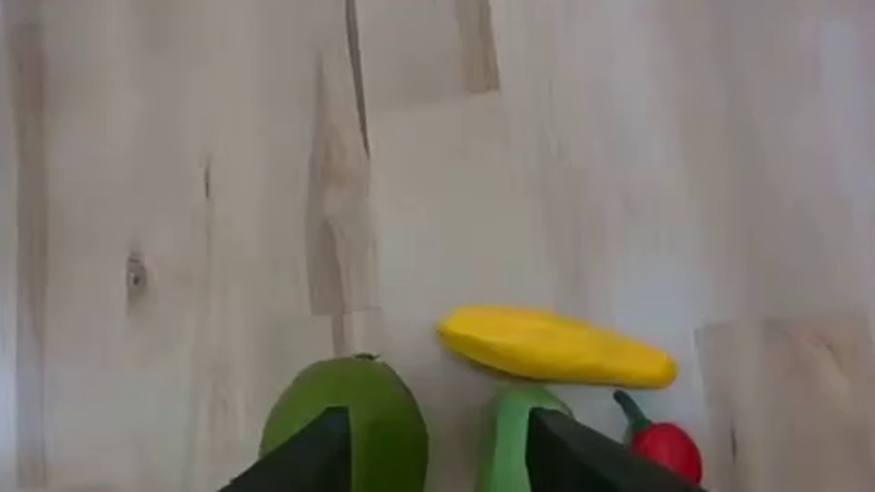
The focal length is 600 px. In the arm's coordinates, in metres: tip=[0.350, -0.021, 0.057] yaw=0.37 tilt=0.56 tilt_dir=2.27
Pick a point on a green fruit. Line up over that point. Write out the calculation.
Green fruit: at (354, 384)
Spot straight below the gripper: (467, 432)
Error right in the picture ≈ -0.024 m
Error up in the picture ≈ 0.012 m
Picture right, in the arm's axes = (cos(yaw), sin(yaw)) = (cos(0.37), sin(0.37)) = (0.932, 0.362)
Picture up, in the arm's axes = (-sin(yaw), cos(yaw)) = (-0.362, 0.932)
Move = error right × picture right + error up × picture up = -0.024 × (0.932, 0.362) + 0.012 × (-0.362, 0.932) = (-0.027, 0.002) m
Goal = tip + move = (0.350, -0.021) + (-0.027, 0.002) = (0.323, -0.019) m
Distance to move = √((-0.027)² + 0.002²) = 0.027 m
Lined up already (within 0.02 m)? 0.027 ≥ 0.02, so no
